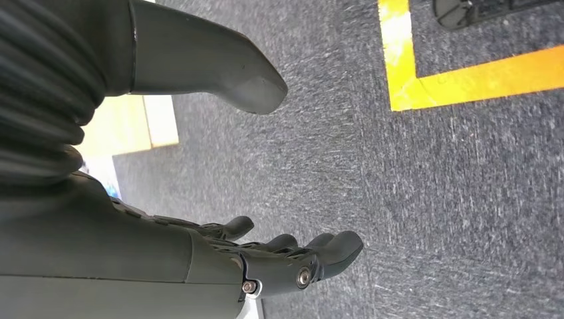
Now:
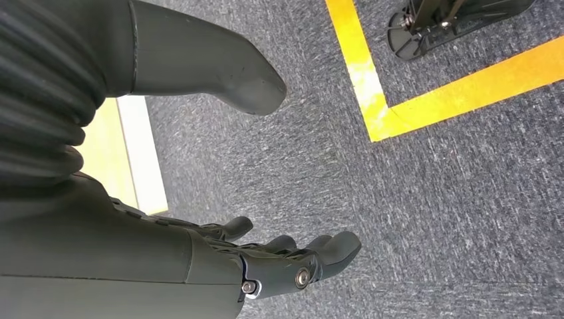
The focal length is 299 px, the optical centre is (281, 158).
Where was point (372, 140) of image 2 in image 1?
[392, 109]
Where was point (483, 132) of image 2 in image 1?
[509, 121]
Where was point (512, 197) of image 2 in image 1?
[520, 189]
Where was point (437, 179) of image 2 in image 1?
[451, 159]
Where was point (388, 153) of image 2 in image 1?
[406, 125]
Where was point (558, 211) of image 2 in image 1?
[561, 209]
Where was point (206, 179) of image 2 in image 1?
[218, 119]
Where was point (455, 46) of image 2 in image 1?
[506, 21]
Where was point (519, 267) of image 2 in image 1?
[507, 252]
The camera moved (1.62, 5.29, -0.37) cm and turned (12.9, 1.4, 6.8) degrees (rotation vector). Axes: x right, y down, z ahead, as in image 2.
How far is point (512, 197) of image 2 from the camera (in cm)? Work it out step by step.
Match in image 1: (520, 189)
Lens distortion: small
With the camera's turn undone = (520, 189) rotated by (-12.9, -1.4, -6.8) degrees = (523, 229)
Parallax in y = 229 - 197 = 32 px
Pixels from centre = 229 - 158 = 71 px
Depth = (focal length * move down - pixels from centre * move ahead) / parallax = (299 * 5.29 - 71 * (-0.37)) / 32 = (1581.71 - (-26.27)) / 32 = 1607.98 / 32 = 50.2 cm
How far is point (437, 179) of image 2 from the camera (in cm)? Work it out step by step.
Match in image 1: (451, 159)
Lens distortion: small
With the camera's turn undone = (451, 159) rotated by (-12.9, -1.4, -6.8) degrees = (447, 207)
Parallax in y = 207 - 179 = 28 px
Pixels from centre = 207 - 158 = 49 px
Depth = (focal length * move down - pixels from centre * move ahead) / parallax = (299 * 5.29 - 49 * (-0.37)) / 28 = (1581.71 - (-18.13)) / 28 = 1599.84 / 28 = 57.1 cm
